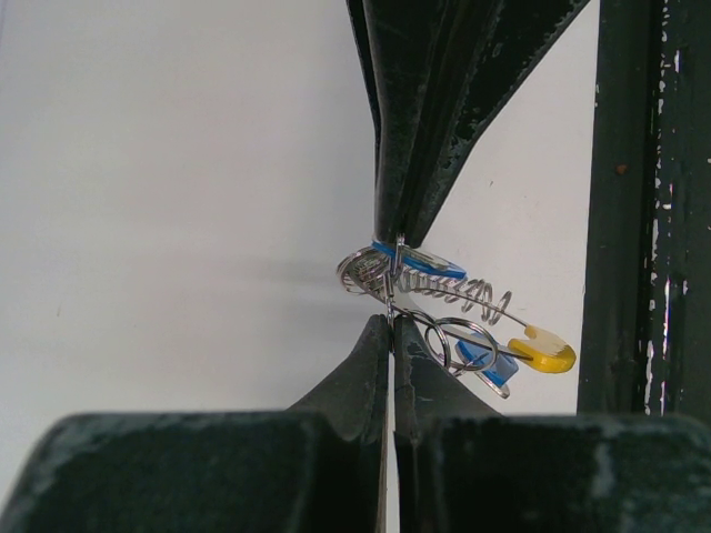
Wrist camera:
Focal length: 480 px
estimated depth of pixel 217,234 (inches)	18.0
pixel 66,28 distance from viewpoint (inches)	23.2
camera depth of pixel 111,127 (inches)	21.2
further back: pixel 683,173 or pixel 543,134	pixel 543,134
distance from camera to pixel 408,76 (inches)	3.4
